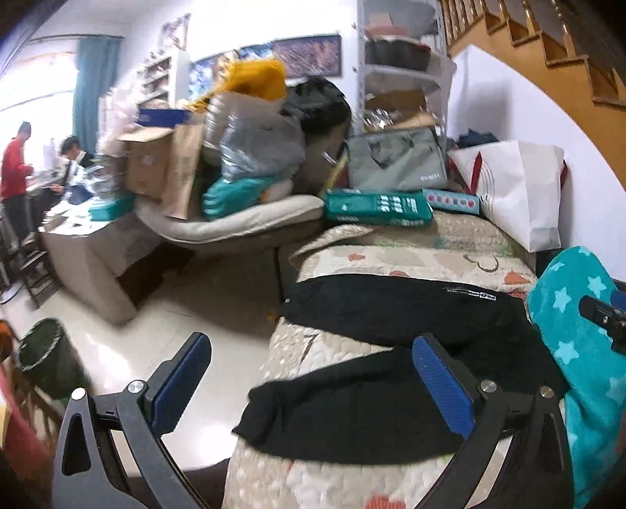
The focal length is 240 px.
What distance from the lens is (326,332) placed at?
0.407m

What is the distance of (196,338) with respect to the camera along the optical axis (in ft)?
0.327

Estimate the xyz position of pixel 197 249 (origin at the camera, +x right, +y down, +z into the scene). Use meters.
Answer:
(-0.381, -0.046, 0.736)

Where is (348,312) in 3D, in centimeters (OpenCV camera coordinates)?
(6.6, 8.9, 42.8)

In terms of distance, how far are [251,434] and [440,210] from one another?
80.5cm

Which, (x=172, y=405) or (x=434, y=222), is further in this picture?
(x=434, y=222)

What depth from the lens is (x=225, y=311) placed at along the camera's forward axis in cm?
95.6

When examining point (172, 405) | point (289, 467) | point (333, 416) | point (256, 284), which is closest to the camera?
point (172, 405)

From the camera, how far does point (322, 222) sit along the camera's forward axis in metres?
0.721

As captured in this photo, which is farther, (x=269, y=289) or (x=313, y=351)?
(x=269, y=289)

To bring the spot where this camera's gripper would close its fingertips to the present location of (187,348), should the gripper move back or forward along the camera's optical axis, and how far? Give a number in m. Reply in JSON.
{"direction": "back", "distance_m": 0.038}

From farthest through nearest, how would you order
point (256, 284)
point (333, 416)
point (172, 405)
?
1. point (256, 284)
2. point (333, 416)
3. point (172, 405)

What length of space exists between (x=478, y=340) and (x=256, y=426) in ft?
1.244

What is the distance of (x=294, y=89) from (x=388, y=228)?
1060mm

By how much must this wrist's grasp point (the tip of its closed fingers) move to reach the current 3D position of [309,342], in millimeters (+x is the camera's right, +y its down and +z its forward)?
(-5, 99, 265)

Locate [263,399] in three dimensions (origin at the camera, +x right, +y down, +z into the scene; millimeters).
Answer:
(-68, 190, 294)

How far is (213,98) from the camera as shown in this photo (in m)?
0.687

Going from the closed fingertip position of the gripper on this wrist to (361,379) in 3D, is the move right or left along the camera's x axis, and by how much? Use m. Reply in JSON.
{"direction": "right", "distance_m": 0.069}

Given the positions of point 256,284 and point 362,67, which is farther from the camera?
point 256,284

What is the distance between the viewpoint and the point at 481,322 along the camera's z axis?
0.362 metres

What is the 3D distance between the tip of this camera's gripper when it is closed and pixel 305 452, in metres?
0.217

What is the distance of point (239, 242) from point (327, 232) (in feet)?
0.849

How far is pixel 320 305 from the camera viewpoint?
1.493ft

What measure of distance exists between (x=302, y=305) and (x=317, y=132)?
93.0 centimetres

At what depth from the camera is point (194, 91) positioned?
2.030m

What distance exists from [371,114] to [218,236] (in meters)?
0.853

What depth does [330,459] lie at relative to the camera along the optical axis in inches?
8.43
